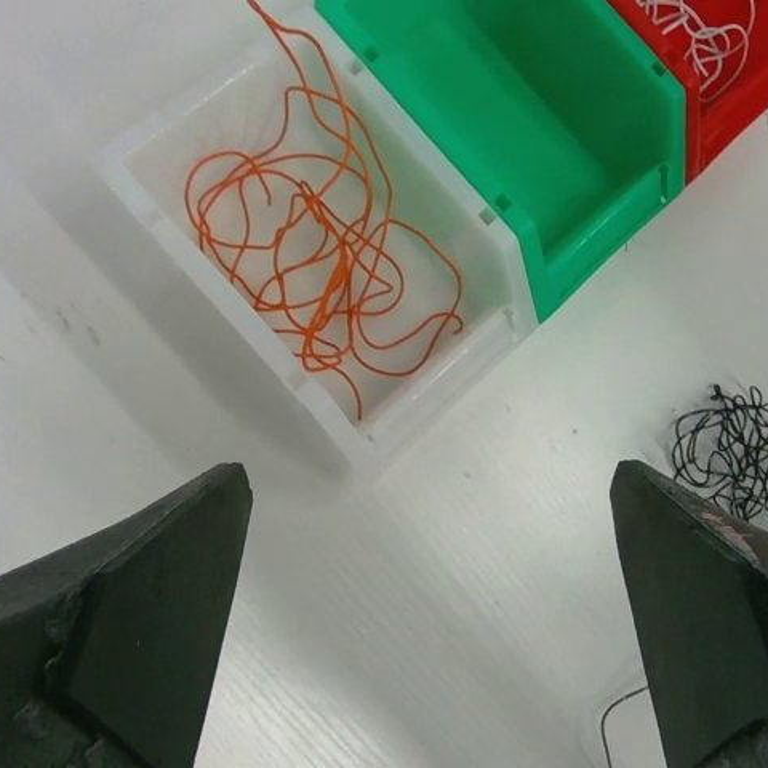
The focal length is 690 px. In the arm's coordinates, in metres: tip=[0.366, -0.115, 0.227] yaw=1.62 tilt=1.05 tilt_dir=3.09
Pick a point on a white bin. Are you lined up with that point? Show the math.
White bin: pixel (221, 116)
Going straight down, the gripper lands at: (364, 487)
Gap right in the image ~ -0.070 m
Gap up in the image ~ 0.166 m
Image right, in the arm's axes = (cos(yaw), sin(yaw)) = (cos(1.62), sin(1.62)) = (-0.049, 0.999)
Image up, in the arm's axes = (-sin(yaw), cos(yaw)) = (-0.999, -0.049)
Move = gap right * image right + gap up * image up = -0.070 * (-0.049, 0.999) + 0.166 * (-0.999, -0.049) = (-0.162, -0.078) m
Target = tip + move = (0.366, -0.115) + (-0.162, -0.078) = (0.204, -0.193) m
Length of the move = sqrt((-0.162)**2 + (-0.078)**2) = 0.180 m
Lined up (within 0.02 m)? 0.180 >= 0.02, so no
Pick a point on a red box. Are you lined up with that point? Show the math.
Red box: pixel (722, 116)
Going straight down, the gripper lands at: (364, 487)
Gap right in the image ~ 0.195 m
Gap up in the image ~ 0.202 m
Image right, in the arm's axes = (cos(yaw), sin(yaw)) = (cos(1.62), sin(1.62)) = (-0.049, 0.999)
Image up, in the arm's axes = (-sin(yaw), cos(yaw)) = (-0.999, -0.049)
Move = gap right * image right + gap up * image up = 0.195 * (-0.049, 0.999) + 0.202 * (-0.999, -0.049) = (-0.211, 0.185) m
Target = tip + move = (0.366, -0.115) + (-0.211, 0.185) = (0.155, 0.070) m
Length of the move = sqrt((-0.211)**2 + 0.185**2) = 0.281 m
Lined up (within 0.02 m)? 0.281 >= 0.02, so no
